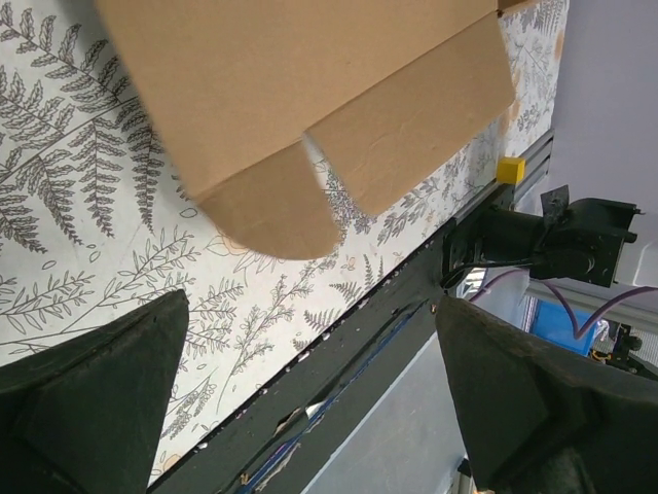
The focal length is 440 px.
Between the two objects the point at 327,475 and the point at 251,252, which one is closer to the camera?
the point at 251,252

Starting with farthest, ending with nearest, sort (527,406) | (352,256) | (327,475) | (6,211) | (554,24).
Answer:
1. (554,24)
2. (327,475)
3. (352,256)
4. (6,211)
5. (527,406)

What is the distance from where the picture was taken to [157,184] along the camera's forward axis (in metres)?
0.19

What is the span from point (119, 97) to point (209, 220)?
6.8 cm

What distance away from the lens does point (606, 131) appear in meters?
0.69

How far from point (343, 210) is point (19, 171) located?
0.20 meters

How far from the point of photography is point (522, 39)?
1.676ft

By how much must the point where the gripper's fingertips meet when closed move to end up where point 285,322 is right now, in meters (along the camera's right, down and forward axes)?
(-0.022, 0.028, 0.131)

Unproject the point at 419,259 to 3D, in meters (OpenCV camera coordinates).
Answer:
(0.086, 0.012, 0.421)

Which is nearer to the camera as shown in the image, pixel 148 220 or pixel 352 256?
pixel 148 220

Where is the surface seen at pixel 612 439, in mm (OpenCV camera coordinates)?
(40, 27, 63)

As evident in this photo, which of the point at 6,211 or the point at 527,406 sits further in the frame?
the point at 6,211

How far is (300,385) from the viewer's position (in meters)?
0.31

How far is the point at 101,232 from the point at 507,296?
686mm

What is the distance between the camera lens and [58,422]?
7.5 cm

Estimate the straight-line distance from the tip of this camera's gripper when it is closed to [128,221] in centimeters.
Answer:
8.9

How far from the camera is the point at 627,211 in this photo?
17.40 inches

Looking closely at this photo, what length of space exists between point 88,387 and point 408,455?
0.52 m

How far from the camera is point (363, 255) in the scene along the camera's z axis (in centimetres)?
33.9

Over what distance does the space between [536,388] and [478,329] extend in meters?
0.03

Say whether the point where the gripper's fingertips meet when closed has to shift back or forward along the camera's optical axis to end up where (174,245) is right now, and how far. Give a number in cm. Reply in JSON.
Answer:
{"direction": "forward", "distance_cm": 5.2}

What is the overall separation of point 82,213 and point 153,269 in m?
0.04

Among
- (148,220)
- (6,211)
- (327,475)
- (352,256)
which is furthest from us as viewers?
(327,475)

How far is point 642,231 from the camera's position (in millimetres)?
420

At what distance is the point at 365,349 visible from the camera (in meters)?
0.38

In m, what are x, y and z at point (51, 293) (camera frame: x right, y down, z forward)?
(-0.104, 0.018, 0.162)

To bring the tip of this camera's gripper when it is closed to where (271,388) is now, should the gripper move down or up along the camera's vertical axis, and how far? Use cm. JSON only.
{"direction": "down", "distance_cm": 7.2}
